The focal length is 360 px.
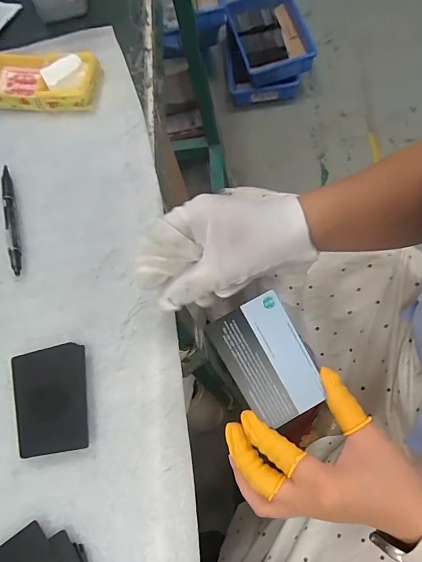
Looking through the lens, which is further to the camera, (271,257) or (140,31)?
(140,31)

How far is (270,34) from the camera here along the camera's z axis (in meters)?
1.496

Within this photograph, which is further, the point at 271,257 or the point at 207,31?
the point at 207,31

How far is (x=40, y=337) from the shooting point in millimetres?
334

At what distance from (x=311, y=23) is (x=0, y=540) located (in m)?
1.791

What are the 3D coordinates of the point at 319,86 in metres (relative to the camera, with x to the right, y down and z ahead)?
(0.403, -0.626, 1.480)

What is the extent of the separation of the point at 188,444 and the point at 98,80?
37.5cm

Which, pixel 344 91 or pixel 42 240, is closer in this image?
pixel 42 240

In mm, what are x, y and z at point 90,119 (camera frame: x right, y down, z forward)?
(-111, -140, 439)

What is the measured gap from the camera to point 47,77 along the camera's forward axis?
45.0cm

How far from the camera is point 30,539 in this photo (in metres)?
0.244

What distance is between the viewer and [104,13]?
520mm

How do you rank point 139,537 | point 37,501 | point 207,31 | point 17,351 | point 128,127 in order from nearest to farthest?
point 139,537 < point 37,501 < point 17,351 < point 128,127 < point 207,31

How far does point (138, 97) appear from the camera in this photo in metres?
0.450

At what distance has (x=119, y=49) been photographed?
1.589 ft

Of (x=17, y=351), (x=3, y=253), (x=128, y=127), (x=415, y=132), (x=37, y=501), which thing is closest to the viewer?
(x=37, y=501)

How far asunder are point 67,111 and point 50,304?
208 mm

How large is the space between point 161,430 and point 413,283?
35.1cm

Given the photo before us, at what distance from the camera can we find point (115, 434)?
278 millimetres

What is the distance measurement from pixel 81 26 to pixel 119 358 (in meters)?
0.381

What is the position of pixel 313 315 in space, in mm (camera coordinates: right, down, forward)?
(134, 53, 456)

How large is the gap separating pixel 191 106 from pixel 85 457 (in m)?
1.140

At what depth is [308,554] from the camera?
323 millimetres
